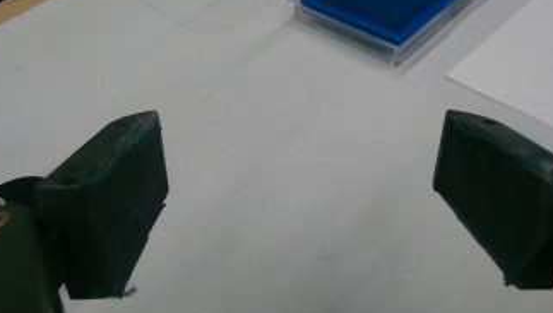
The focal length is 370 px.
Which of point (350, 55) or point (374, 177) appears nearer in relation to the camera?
point (374, 177)

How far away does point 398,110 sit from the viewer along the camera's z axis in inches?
7.85

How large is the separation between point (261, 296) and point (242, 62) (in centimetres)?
15.2

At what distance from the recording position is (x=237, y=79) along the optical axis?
0.773ft

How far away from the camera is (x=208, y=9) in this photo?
0.956 ft

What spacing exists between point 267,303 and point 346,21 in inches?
6.74

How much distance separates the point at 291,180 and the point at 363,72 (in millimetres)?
85

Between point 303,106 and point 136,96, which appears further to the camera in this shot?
point 136,96

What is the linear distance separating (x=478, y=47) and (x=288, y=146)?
130 mm

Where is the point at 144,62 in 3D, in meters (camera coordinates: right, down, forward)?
(-0.093, -0.066, 0.263)

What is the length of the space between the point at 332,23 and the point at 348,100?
2.56 inches

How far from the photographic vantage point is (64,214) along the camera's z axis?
0.230 ft

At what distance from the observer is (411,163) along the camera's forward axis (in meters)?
0.179

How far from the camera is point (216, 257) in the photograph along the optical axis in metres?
0.166

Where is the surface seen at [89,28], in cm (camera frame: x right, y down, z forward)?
(-15.2, -10.5, 30.4)

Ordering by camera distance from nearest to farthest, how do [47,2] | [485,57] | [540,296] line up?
[540,296] < [485,57] < [47,2]

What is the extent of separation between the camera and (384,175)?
0.581ft

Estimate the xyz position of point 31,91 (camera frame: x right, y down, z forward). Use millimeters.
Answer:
(-173, -46, 264)

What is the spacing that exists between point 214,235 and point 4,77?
0.746 feet

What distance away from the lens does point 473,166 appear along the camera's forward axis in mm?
90

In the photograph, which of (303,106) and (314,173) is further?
(303,106)

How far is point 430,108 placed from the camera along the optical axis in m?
0.196

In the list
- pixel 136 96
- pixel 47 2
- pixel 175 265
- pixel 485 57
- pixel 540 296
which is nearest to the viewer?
pixel 540 296
